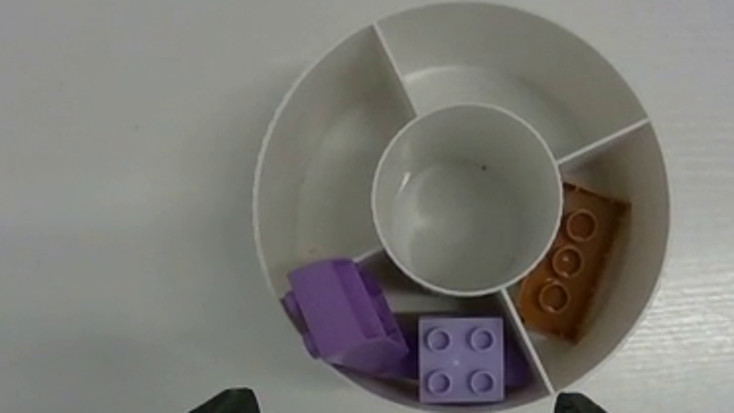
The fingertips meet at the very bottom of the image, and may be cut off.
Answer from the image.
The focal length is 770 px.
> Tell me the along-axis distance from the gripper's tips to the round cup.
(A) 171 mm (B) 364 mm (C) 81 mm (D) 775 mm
A
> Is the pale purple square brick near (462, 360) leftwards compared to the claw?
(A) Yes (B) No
B
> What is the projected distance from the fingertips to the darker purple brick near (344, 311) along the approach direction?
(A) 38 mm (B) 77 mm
B
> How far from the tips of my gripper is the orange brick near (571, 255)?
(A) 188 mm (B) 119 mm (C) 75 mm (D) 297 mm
A
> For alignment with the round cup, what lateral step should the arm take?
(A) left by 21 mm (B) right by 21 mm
B
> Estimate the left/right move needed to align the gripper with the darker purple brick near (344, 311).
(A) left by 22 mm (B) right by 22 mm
A
